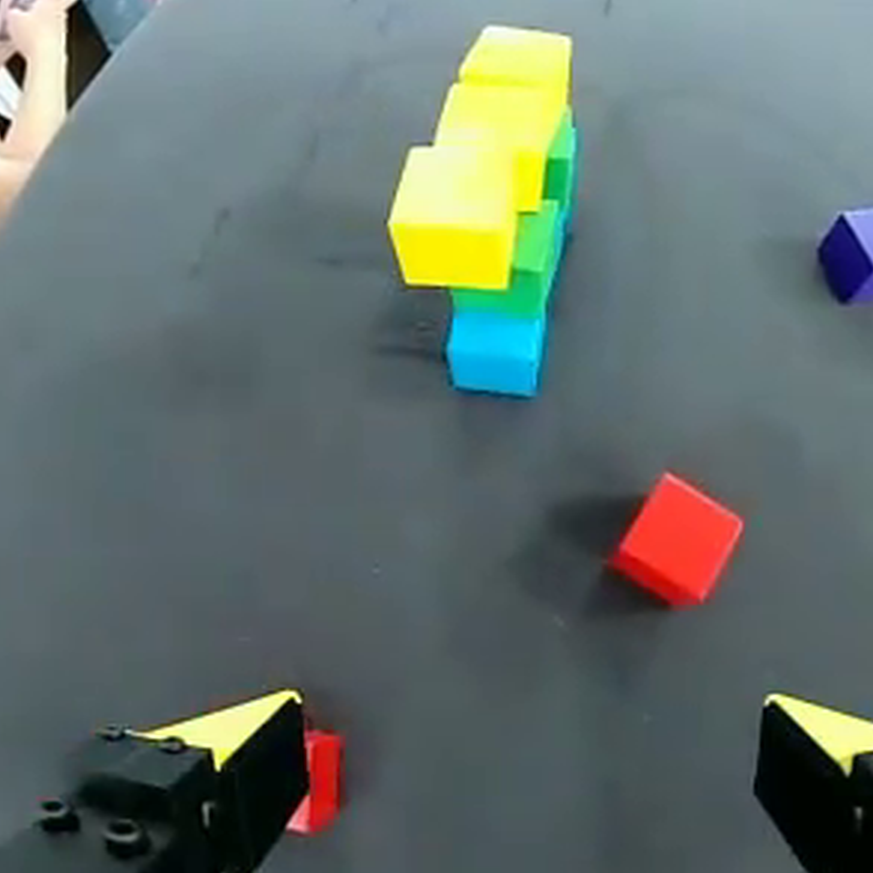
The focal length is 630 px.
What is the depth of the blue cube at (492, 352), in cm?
21.0
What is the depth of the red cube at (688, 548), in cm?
19.7
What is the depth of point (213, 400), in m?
0.230
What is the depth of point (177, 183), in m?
0.264
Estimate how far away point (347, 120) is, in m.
0.274
